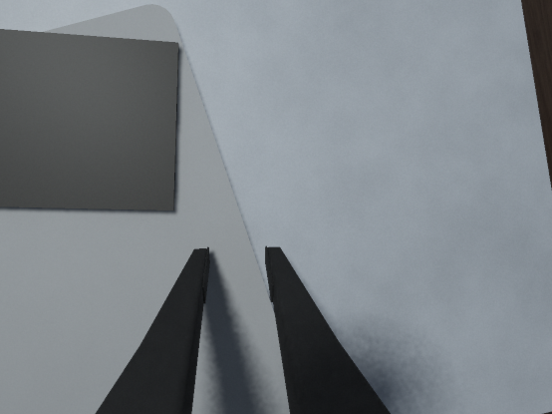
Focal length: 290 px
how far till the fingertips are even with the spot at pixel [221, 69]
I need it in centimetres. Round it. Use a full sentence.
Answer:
Only counting the approach direction, the spot at pixel [221, 69] is forward of the fingertip plane by 5 cm.
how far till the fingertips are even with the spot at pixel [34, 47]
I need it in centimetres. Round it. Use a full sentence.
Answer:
Only counting the approach direction, the spot at pixel [34, 47] is forward of the fingertip plane by 4 cm.
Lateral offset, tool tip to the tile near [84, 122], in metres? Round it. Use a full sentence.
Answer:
The left/right gap between the gripper fingers and the tile near [84, 122] measures 0.07 m to the left.
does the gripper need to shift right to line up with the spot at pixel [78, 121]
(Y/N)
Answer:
N.
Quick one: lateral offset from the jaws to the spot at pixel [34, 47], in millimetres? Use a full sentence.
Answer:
In the left-right direction, the spot at pixel [34, 47] is displaced from the claw by 90 mm to the left.
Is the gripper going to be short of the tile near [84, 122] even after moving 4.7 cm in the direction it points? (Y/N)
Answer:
N.
